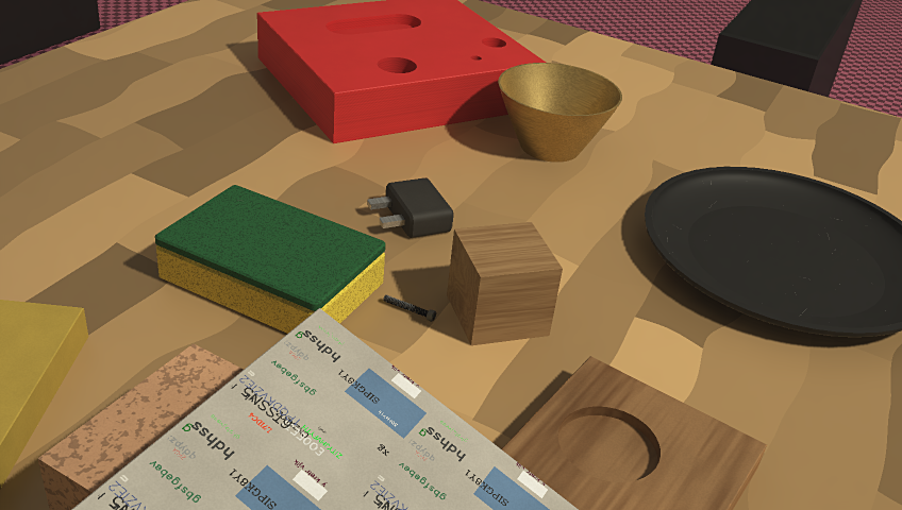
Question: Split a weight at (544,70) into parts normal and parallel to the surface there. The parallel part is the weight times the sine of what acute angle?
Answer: Around 68 degrees

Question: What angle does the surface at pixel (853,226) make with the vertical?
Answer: Around 74 degrees

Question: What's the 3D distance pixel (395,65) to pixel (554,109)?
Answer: Around 12.5 centimeters

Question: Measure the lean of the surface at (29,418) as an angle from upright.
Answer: Around 0 degrees

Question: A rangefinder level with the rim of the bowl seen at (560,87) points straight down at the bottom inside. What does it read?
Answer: Around 4.3 centimeters

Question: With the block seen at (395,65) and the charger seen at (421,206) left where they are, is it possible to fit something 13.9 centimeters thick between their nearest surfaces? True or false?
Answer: False

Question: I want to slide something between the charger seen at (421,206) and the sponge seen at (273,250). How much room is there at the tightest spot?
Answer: Around 3.9 centimeters

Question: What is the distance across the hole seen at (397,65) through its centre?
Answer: Around 2.9 centimeters

